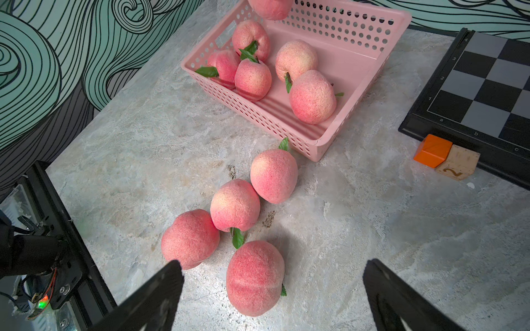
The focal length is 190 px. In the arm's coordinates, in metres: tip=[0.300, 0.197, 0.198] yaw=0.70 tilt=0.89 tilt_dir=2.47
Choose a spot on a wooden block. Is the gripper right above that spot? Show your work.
Wooden block: at (459, 166)
Where the gripper would land: (301, 256)
Offset right in the image: about 0.209 m
Offset up in the image: about 0.102 m
Image right, in the arm's axes = (cos(yaw), sin(yaw)) = (cos(0.70), sin(0.70)) = (0.765, 0.644)
Image up, in the arm's axes = (-sin(yaw), cos(yaw)) = (-0.644, 0.765)
Move = offset right * image right + offset up * image up = 0.209 * (0.765, 0.644) + 0.102 * (-0.644, 0.765) = (0.094, 0.213) m
New position = tip + move = (0.300, 0.197) + (0.094, 0.213) = (0.394, 0.410) m
Distance to move = sqrt(0.094^2 + 0.213^2) = 0.233 m
Lined up (within 0.02 m)? 0.233 >= 0.02, so no
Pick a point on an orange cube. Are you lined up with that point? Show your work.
Orange cube: at (435, 147)
Where the gripper would land: (301, 256)
Offset right in the image: about 0.190 m
Offset up in the image: about 0.130 m
Image right, in the arm's axes = (cos(yaw), sin(yaw)) = (cos(0.70), sin(0.70)) = (0.765, 0.644)
Image up, in the arm's axes = (-sin(yaw), cos(yaw)) = (-0.644, 0.765)
Move = offset right * image right + offset up * image up = 0.190 * (0.765, 0.644) + 0.130 * (-0.644, 0.765) = (0.062, 0.222) m
New position = tip + move = (0.300, 0.197) + (0.062, 0.222) = (0.362, 0.419) m
Distance to move = sqrt(0.062^2 + 0.222^2) = 0.230 m
Lined up (within 0.02 m)? 0.230 >= 0.02, so no
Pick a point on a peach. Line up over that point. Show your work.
Peach: at (256, 266)
Where the gripper would land: (301, 256)
Offset right in the image: about -0.048 m
Offset up in the image: about -0.008 m
Image right, in the arm's axes = (cos(yaw), sin(yaw)) = (cos(0.70), sin(0.70)) = (0.765, 0.644)
Image up, in the arm's axes = (-sin(yaw), cos(yaw)) = (-0.644, 0.765)
Move = offset right * image right + offset up * image up = -0.048 * (0.765, 0.644) + (-0.008) * (-0.644, 0.765) = (-0.032, -0.037) m
New position = tip + move = (0.300, 0.197) + (-0.032, -0.037) = (0.268, 0.160) m
Distance to move = sqrt((-0.032)^2 + (-0.037)^2) = 0.049 m
Lined up before moving (within 0.02 m)? 0.049 >= 0.02, so no
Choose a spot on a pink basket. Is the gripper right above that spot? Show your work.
Pink basket: at (352, 31)
Where the gripper would land: (301, 256)
Offset right in the image: about 0.120 m
Offset up in the image: about 0.366 m
Image right, in the arm's axes = (cos(yaw), sin(yaw)) = (cos(0.70), sin(0.70)) = (0.765, 0.644)
Image up, in the arm's axes = (-sin(yaw), cos(yaw)) = (-0.644, 0.765)
Move = offset right * image right + offset up * image up = 0.120 * (0.765, 0.644) + 0.366 * (-0.644, 0.765) = (-0.144, 0.357) m
New position = tip + move = (0.300, 0.197) + (-0.144, 0.357) = (0.156, 0.554) m
Distance to move = sqrt((-0.144)^2 + 0.357^2) = 0.385 m
Lined up (within 0.02 m)? 0.385 >= 0.02, so no
